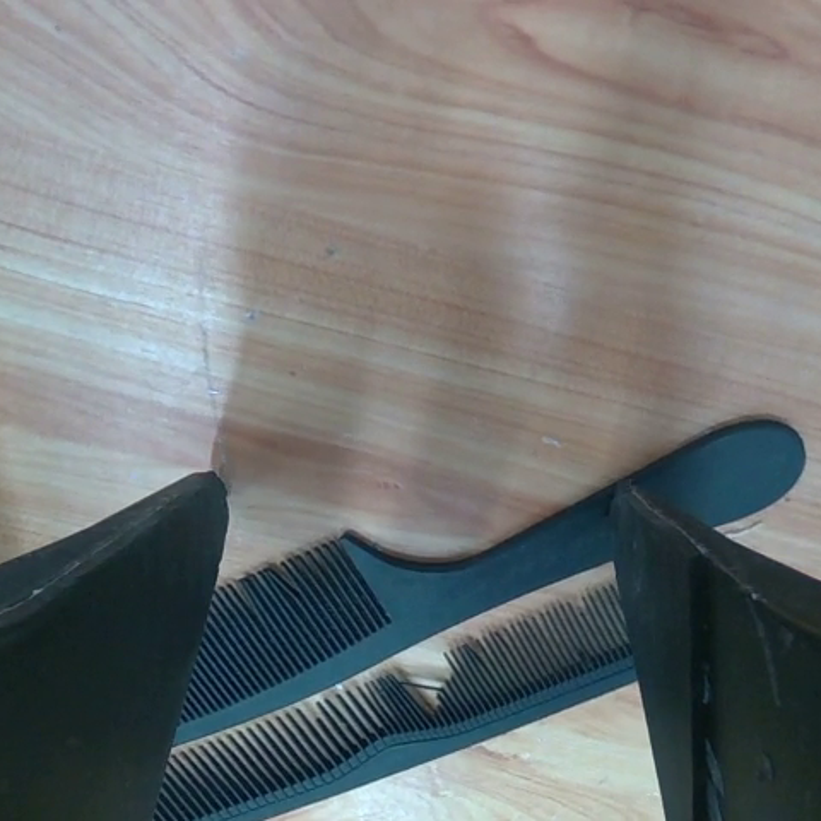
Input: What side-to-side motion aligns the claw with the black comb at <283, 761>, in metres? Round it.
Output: left: 0.03 metres
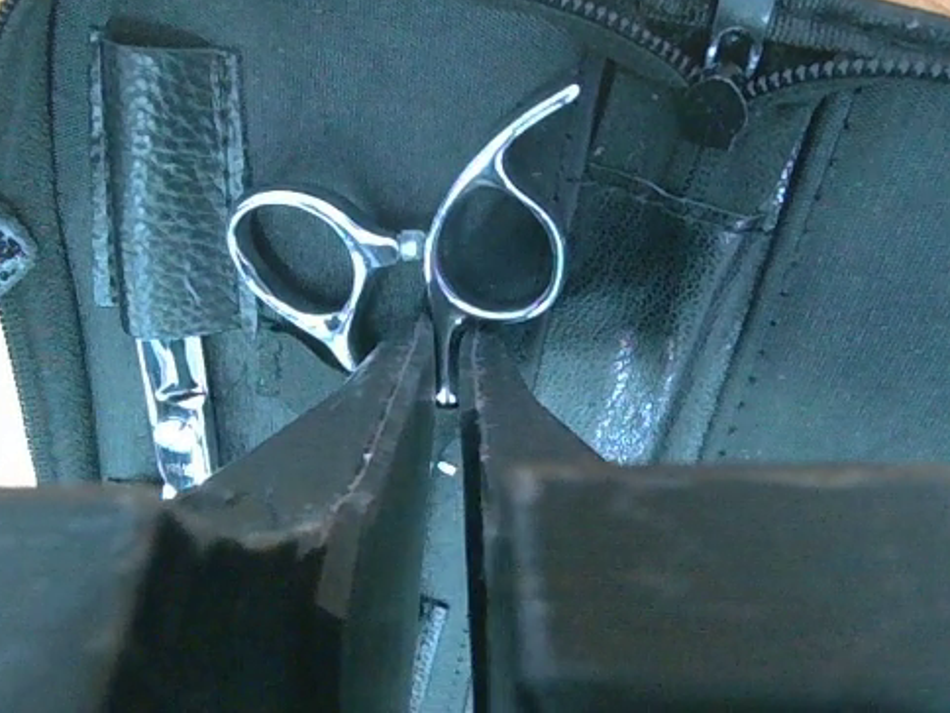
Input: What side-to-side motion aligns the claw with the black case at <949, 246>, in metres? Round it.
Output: right: 0.08 metres
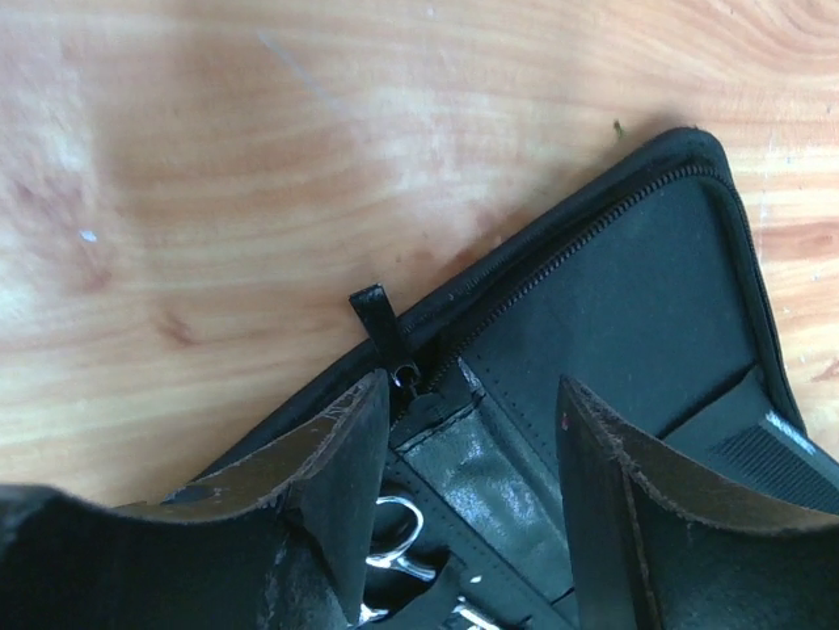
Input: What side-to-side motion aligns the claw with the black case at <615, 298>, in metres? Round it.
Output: right: 0.04 metres
